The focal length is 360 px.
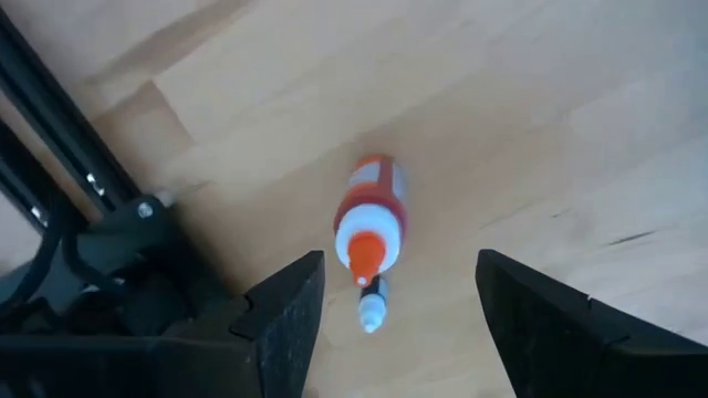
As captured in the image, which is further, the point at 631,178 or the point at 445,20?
the point at 631,178

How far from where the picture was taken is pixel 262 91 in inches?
8.62

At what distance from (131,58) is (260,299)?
0.702 feet

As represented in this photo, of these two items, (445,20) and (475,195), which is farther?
(475,195)

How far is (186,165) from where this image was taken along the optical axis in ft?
0.77

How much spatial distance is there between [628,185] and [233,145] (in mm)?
257

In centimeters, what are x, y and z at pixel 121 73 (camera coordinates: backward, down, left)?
(-21.8, -7.9, 14.5)

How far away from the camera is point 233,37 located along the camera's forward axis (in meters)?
0.21

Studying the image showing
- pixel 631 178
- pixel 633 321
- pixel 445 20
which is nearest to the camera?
pixel 633 321

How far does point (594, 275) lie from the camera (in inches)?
9.96

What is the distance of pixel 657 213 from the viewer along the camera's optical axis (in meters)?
0.24

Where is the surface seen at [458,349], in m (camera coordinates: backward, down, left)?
(-0.278, 0.115, -0.079)

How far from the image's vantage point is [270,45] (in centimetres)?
21.0

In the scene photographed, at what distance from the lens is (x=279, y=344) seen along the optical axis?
0.224ft

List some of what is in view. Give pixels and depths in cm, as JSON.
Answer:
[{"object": "orange-red food coloring bottle", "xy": [373, 216], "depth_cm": 14.8}]

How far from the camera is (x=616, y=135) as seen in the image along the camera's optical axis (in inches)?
8.68

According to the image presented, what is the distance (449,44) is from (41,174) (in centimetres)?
27.8

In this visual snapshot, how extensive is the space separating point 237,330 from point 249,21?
0.20 meters
